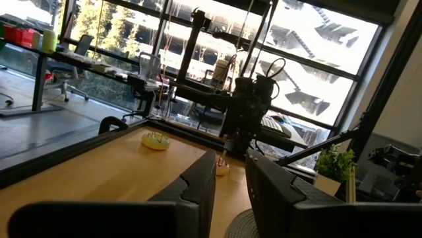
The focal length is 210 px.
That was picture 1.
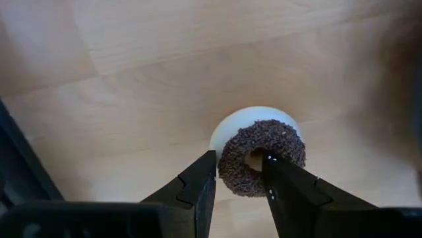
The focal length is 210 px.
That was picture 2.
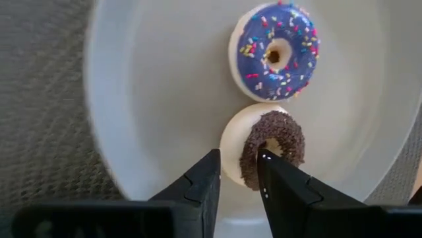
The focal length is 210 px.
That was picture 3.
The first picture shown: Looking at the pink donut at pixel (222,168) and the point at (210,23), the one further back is the point at (210,23).
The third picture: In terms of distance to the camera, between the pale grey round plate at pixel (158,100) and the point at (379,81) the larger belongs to the point at (379,81).
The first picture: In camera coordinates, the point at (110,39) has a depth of 3.63 m.
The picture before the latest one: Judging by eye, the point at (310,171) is 0.14 m from the camera.
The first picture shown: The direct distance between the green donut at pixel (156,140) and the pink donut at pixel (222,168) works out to 0.21 m.
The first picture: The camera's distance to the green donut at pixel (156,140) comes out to 0.63 m.
